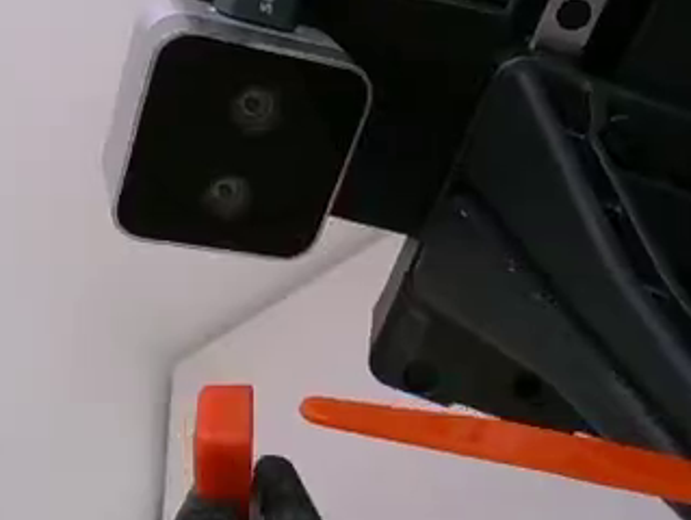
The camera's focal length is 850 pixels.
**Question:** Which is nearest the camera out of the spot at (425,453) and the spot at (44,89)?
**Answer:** The spot at (425,453).

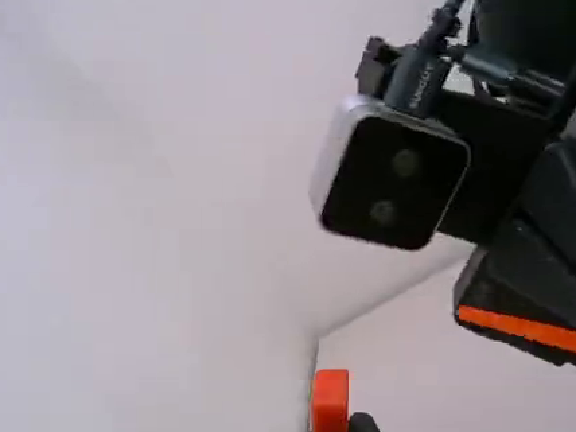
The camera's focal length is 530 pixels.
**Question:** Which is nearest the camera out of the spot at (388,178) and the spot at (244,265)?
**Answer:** The spot at (388,178).

